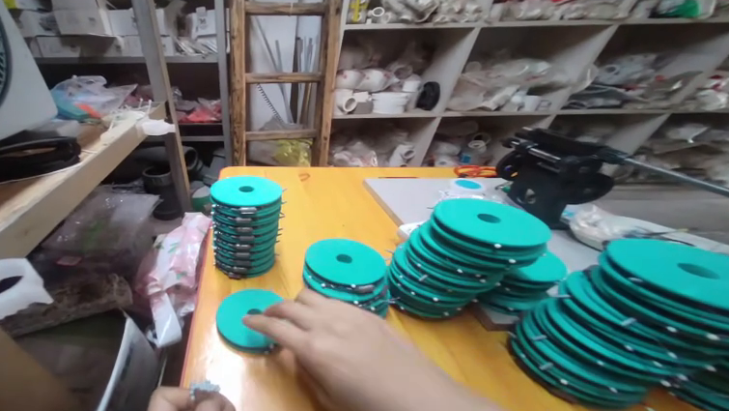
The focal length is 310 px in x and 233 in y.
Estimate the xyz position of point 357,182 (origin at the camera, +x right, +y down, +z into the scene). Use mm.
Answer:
(-14, -62, 676)

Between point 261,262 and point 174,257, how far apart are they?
133 millimetres

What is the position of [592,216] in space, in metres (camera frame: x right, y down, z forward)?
(0.317, 0.016, 0.632)

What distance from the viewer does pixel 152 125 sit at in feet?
0.94

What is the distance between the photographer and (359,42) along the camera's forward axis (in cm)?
127.8

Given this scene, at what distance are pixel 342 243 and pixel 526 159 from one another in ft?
1.22

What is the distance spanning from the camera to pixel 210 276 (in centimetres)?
35.5

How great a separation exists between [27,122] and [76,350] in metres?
0.32

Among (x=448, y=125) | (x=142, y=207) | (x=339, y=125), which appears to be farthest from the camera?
(x=448, y=125)

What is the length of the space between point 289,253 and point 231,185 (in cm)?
16.5

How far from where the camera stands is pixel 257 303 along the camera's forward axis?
0.32m

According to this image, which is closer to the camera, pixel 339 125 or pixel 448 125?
pixel 339 125

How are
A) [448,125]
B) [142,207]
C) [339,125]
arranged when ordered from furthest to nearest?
[448,125], [339,125], [142,207]

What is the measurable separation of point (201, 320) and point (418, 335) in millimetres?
222

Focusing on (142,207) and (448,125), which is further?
(448,125)

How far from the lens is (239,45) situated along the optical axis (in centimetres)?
90.7

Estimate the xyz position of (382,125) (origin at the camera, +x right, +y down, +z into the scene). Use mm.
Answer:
(89, -542, 1705)

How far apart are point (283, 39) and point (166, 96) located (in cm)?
108.2

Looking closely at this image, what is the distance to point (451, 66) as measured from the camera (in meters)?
1.44

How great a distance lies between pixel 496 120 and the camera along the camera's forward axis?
6.782ft

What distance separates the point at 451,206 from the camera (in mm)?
325

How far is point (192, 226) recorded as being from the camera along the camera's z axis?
44.5 cm
